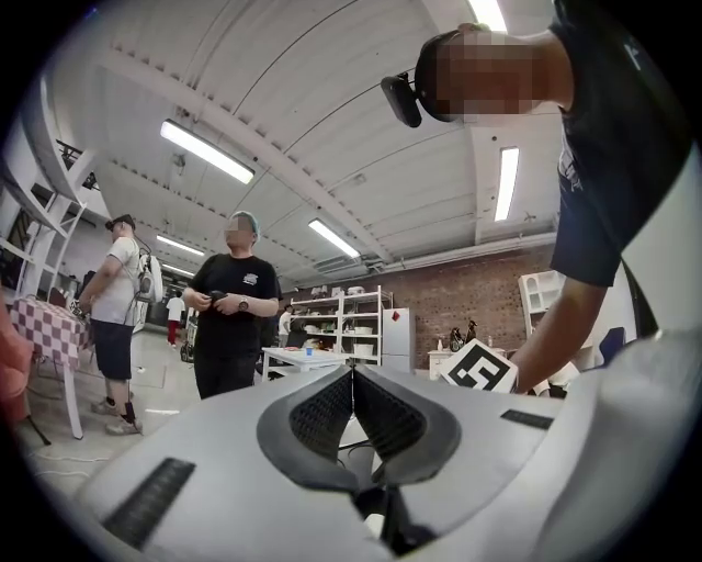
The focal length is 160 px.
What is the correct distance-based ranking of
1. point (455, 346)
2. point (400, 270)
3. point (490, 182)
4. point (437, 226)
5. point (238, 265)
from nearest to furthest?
point (238, 265) → point (490, 182) → point (455, 346) → point (437, 226) → point (400, 270)

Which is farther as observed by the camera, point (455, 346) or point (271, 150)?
point (455, 346)

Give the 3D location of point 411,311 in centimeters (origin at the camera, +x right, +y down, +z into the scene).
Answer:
(119.0, 61.9, 318.9)

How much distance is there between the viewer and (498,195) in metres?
1.586

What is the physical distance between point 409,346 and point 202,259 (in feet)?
22.438

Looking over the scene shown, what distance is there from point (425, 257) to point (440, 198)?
1.445 metres

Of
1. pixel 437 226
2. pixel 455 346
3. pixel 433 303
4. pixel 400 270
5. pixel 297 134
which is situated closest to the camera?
pixel 297 134

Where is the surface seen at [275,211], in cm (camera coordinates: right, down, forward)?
(-138.8, -125.3, 270.6)

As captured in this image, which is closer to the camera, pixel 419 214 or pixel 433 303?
pixel 419 214

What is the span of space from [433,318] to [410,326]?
2.160 feet

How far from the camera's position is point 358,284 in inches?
182.76

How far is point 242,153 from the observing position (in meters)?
1.580

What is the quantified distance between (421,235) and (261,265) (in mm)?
3090

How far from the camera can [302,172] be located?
1910mm

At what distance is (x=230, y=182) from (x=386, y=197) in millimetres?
2447

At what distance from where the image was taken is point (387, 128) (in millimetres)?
1370

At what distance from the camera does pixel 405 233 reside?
10.343 ft

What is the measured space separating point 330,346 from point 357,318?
1.008 metres

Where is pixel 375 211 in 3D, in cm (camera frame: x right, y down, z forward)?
(38.9, -117.2, 266.0)

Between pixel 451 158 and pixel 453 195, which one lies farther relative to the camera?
pixel 453 195

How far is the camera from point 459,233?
2.948 m

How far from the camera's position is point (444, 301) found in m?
3.243

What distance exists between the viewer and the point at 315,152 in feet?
5.504
